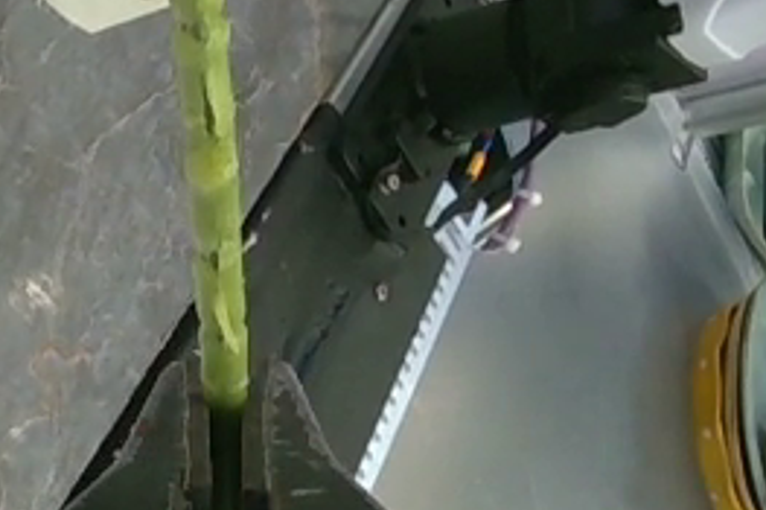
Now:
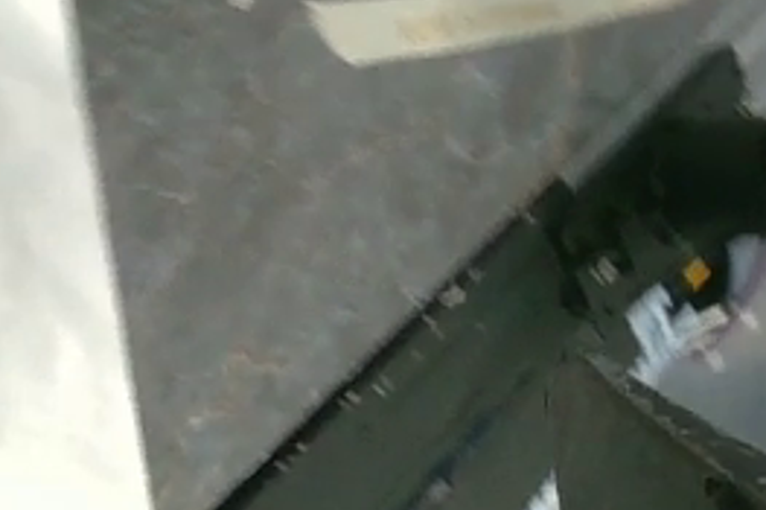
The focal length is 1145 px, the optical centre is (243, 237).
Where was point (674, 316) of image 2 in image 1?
[467, 214]
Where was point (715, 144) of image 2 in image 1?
[463, 36]
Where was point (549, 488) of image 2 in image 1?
[386, 404]
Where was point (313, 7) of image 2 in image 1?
out of view
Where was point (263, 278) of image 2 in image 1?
[52, 267]
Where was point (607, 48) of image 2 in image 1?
out of view
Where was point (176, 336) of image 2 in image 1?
out of view
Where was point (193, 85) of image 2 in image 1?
out of view
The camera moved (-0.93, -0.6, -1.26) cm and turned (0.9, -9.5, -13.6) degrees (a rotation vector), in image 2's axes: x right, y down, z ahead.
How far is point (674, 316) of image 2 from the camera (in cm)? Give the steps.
Same point in image 1: (467, 214)
Lens distortion: small
Corrected for the turn = (467, 214) rotated by (-0.9, 9.5, 13.6) degrees = (668, 310)
Shift in x = 668 - 674 = -6 px, too small to triangulate
Estimated depth ≈ 61.0 cm
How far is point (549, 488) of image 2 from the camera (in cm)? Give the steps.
Same point in image 1: (386, 404)
Lens distortion: small
Corrected for the turn = (386, 404) rotated by (-0.9, 9.5, 13.6) degrees = (536, 481)
Shift in x = 536 - 549 = -13 px
Pixels from centre = 536 - 243 = 293 px
Depth = (focal length * move right - pixels from centre * move ahead) / shift = (1145 * (-0.93) - 293 * (-1.26)) / (-13) = (-1064.85 - (-369.18)) / (-13) = -695.67 / (-13) = 53.5 cm
